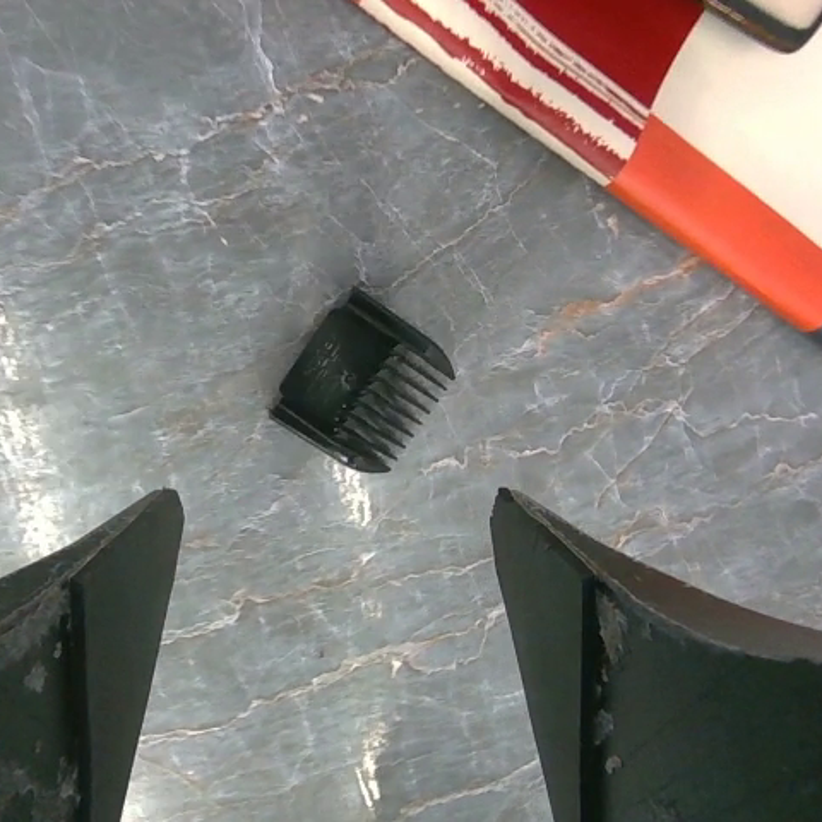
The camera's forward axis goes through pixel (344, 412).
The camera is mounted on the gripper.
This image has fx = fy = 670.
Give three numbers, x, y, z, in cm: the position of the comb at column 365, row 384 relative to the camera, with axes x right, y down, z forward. (0.7, -0.9, 21.3)
